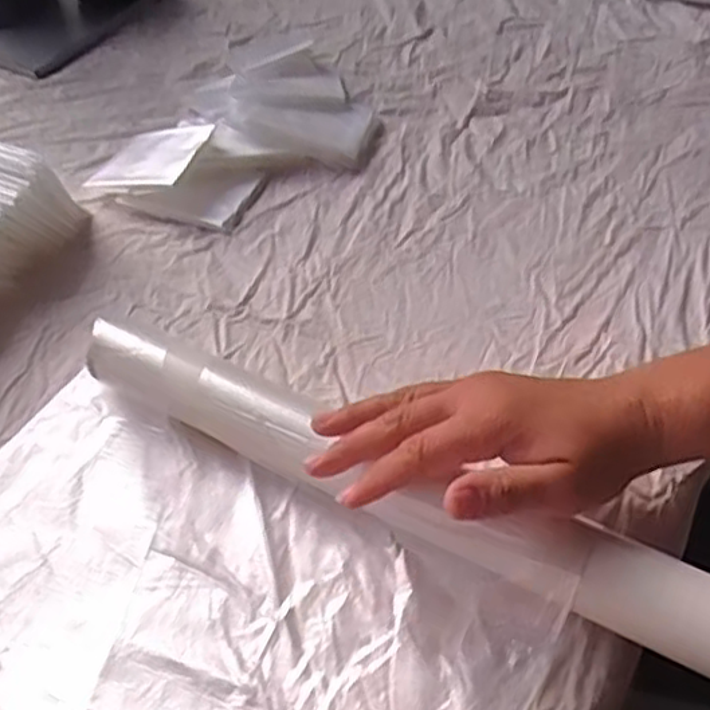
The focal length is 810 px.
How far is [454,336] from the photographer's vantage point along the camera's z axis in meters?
0.48

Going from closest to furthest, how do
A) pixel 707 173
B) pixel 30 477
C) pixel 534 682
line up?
pixel 534 682, pixel 30 477, pixel 707 173

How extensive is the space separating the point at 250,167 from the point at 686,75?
0.34 metres

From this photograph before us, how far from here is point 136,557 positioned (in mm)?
405

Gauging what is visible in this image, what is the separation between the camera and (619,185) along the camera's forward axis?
21.70 inches

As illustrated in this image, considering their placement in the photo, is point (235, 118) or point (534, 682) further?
point (235, 118)

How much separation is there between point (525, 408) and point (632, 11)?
0.50 m

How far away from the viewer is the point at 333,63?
2.196 feet

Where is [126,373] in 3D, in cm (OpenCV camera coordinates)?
(-12.5, 1.0, 45.1)

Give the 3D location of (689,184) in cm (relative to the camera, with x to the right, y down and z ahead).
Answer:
(22.6, -11.5, 54.6)

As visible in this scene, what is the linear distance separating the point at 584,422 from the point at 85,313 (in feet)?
1.07

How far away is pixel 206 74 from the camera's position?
0.69m

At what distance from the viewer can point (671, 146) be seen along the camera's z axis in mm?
574

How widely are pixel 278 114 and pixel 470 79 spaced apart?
159 millimetres

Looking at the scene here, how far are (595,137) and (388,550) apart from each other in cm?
35.5

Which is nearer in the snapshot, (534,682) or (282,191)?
(534,682)

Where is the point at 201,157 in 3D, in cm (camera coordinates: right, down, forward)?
(-10.9, -14.0, 58.6)

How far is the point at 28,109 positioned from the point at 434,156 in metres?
0.35

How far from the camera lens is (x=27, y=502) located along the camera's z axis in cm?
43.3

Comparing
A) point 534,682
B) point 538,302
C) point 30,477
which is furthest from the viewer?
point 538,302

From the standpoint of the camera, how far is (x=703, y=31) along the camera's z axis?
0.66 meters

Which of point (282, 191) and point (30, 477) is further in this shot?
point (282, 191)

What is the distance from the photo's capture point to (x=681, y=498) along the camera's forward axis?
0.40 m
